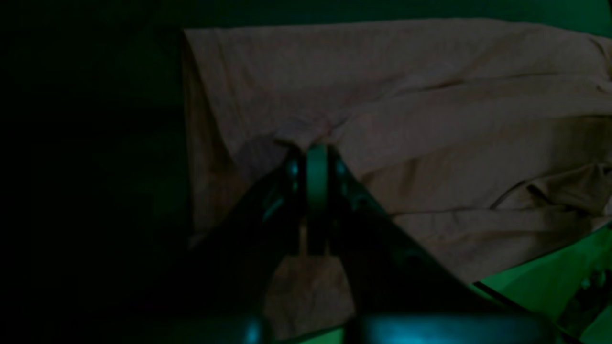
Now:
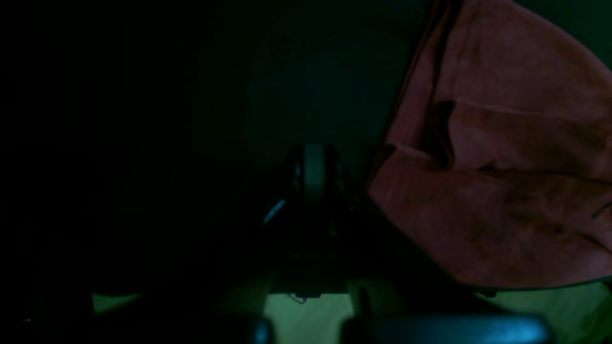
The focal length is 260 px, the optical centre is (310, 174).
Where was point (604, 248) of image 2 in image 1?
[508, 236]
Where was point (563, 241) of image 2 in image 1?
[452, 248]
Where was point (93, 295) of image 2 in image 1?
out of view
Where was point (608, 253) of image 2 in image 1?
[515, 239]
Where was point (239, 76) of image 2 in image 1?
out of view
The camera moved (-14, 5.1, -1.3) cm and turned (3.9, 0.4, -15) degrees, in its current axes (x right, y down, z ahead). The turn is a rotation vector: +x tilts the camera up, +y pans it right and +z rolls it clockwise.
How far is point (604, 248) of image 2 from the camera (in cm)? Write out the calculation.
Same point in image 1: (508, 236)
Lens distortion: too large to triangulate
Depth ≈ 27.1 cm
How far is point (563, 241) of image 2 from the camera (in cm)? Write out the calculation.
Same point in image 1: (452, 248)
Lens distortion: small
Corrected for the turn = (452, 248) rotated by (-3.9, -0.4, 15) degrees = (427, 302)
Parallax in x = 427 - 563 = -136 px
Pixels from centre = 427 - 310 = 117 px
Depth = (focal length · move right - pixels from centre · move ahead) / parallax = (260 · (-14) - 117 · (-1.3)) / (-136) = (-3640 - (-152.1)) / (-136) = -3487.9 / (-136) = 25.6 cm
